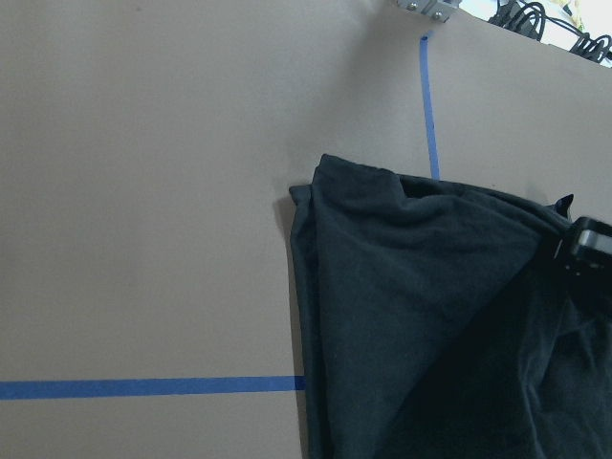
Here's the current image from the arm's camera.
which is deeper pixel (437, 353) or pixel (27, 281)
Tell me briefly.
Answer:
Looks like pixel (437, 353).
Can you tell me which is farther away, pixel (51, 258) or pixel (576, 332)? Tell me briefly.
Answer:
Pixel (576, 332), it's more distant.
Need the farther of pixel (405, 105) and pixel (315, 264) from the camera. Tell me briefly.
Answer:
It would be pixel (405, 105).
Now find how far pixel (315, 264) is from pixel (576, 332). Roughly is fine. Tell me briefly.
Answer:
Approximately 263 mm.
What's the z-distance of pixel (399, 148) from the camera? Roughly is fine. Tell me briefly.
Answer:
About 418 mm from the camera.
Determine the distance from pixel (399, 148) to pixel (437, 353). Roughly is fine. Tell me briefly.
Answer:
Looks like 187 mm.
